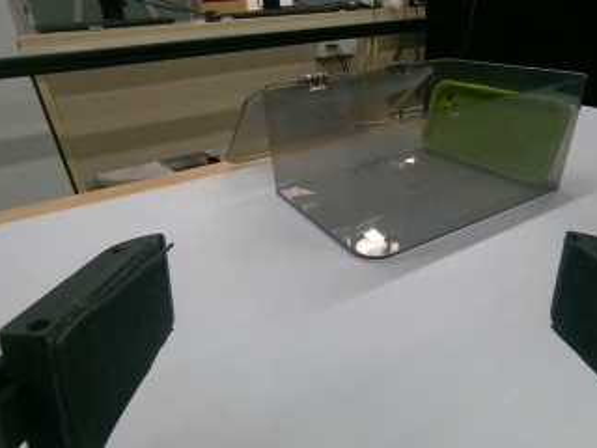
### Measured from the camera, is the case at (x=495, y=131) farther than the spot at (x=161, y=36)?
No.

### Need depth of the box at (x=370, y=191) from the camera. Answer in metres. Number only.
0.255

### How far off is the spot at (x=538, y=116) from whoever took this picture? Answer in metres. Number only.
0.298

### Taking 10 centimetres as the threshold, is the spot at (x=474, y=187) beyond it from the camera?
Yes.

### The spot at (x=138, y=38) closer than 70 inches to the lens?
Yes.

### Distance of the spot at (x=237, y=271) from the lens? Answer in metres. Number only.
0.285

